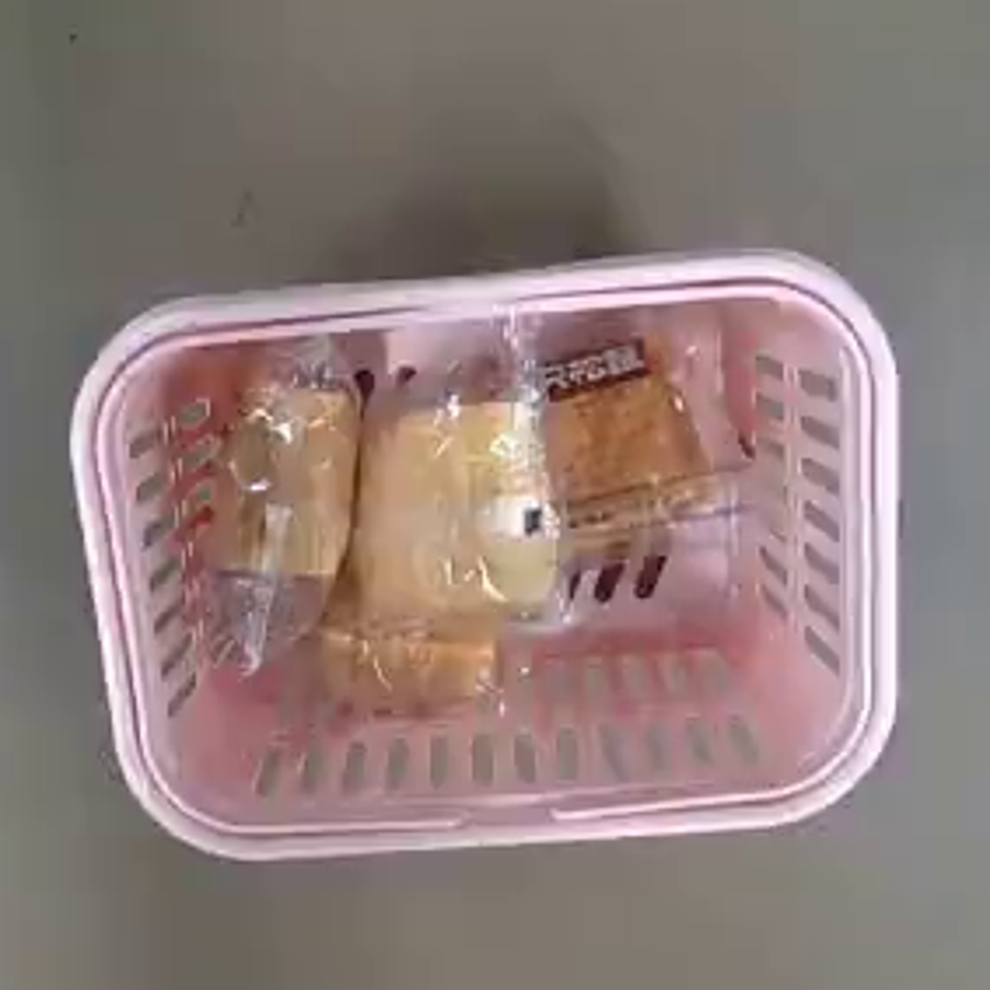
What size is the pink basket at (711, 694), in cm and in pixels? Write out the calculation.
Real span ≈ 27.3 cm
Opposite edges: (92, 581), (895, 532)
Span in pixels = sqrt((895 - 92)^2 + (581 - 532)^2) = 804 px
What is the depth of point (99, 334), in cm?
60.1
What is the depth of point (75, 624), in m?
0.64
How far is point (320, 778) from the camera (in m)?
0.54
